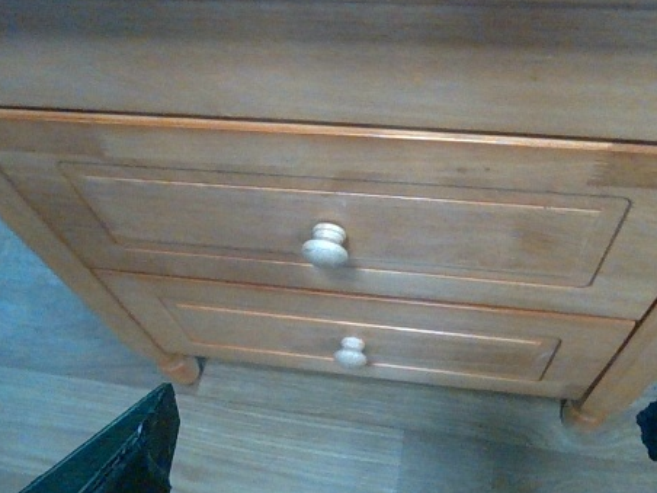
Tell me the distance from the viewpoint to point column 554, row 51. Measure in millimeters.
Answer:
204
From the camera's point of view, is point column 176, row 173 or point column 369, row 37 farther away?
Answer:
point column 176, row 173
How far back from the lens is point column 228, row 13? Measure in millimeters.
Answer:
219
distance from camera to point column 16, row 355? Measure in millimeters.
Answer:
688
